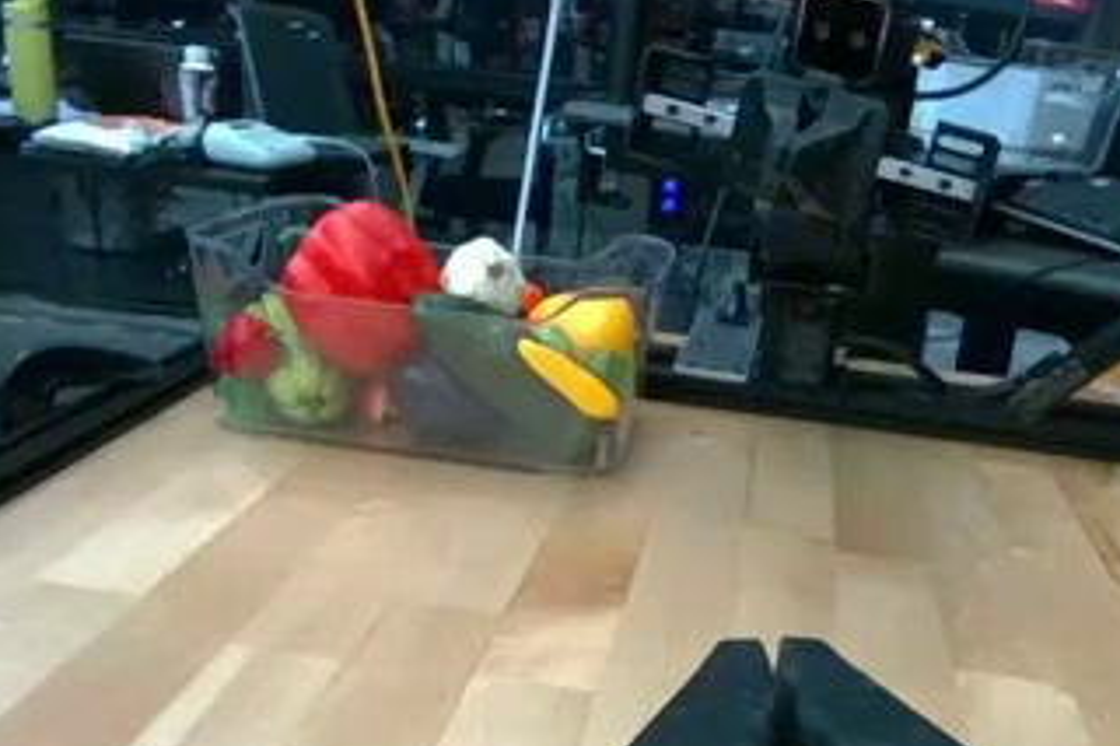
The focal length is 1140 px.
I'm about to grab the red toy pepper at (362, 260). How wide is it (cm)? Around 8.3 centimeters across.
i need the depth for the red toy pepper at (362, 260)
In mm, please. It's about 610 millimeters away.
